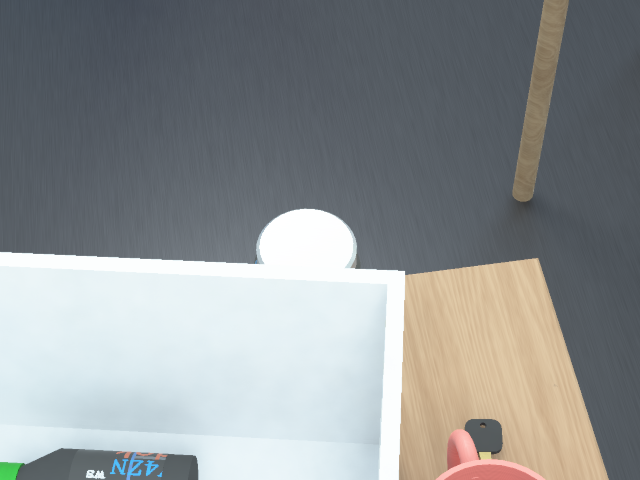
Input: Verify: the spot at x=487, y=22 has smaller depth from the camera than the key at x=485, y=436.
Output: no
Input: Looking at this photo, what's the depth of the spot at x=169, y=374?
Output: 29.2 inches
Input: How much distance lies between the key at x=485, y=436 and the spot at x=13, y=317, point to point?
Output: 11.5 inches
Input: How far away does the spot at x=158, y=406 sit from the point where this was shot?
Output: 30.3 inches
